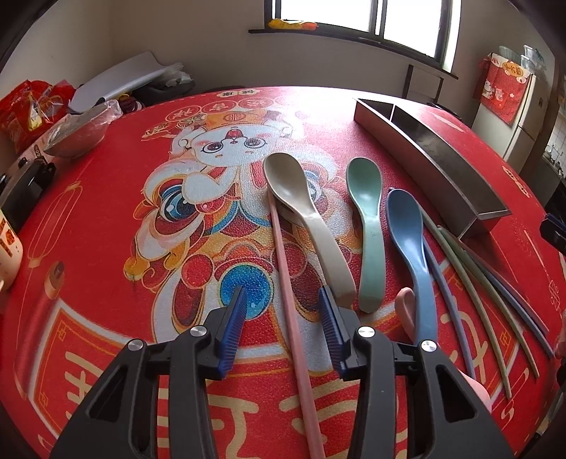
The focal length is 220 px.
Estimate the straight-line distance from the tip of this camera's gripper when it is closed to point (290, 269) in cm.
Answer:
2.0

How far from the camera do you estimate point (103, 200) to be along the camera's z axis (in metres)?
0.192

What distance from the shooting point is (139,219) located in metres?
0.173

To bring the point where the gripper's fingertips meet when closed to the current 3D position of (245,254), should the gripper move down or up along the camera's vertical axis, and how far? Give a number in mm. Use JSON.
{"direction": "up", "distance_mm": 21}

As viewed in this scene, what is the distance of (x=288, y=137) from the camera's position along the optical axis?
265 mm

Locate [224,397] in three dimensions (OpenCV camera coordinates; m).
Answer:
(-0.031, 0.090, 0.093)

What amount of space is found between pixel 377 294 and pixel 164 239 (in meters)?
0.163

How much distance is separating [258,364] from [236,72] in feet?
4.163

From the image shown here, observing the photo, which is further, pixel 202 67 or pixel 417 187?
pixel 202 67

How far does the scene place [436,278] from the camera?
0.137 metres

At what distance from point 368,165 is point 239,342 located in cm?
18.9

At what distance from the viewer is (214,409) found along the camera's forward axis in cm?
8.8

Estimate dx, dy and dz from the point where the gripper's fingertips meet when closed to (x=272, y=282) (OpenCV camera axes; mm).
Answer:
(-6, -4, 10)

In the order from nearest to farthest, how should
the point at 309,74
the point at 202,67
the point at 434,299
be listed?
the point at 434,299 → the point at 202,67 → the point at 309,74

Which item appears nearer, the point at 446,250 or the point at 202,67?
the point at 446,250

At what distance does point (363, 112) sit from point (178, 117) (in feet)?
1.073

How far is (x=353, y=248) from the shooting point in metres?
0.158

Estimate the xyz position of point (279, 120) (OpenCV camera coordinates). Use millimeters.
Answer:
(-3, -178, 304)

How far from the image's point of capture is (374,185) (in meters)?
0.185

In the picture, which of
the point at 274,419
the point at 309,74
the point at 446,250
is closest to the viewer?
the point at 274,419

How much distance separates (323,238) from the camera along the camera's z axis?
0.455 ft

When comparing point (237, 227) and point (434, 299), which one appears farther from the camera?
point (237, 227)

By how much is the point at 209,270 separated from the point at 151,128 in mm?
335

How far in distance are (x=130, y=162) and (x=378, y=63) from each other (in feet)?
4.714

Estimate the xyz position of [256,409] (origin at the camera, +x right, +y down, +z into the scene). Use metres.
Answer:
(-0.013, 0.095, 0.090)

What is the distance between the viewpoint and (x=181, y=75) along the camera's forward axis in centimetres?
70.1

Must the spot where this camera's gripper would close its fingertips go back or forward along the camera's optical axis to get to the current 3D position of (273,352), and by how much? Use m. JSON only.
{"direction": "back", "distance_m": 0.019}
